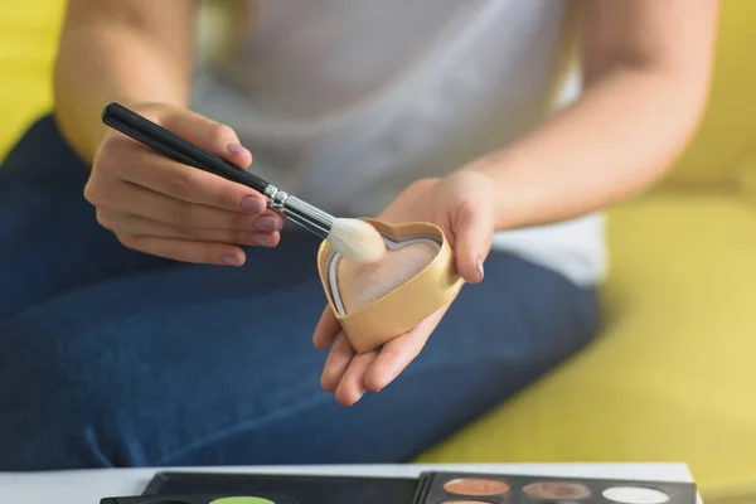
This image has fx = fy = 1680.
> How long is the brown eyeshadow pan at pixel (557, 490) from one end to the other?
close to 3.2 centimeters
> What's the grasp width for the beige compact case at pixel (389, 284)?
About 6.4 centimeters, judging by the image.
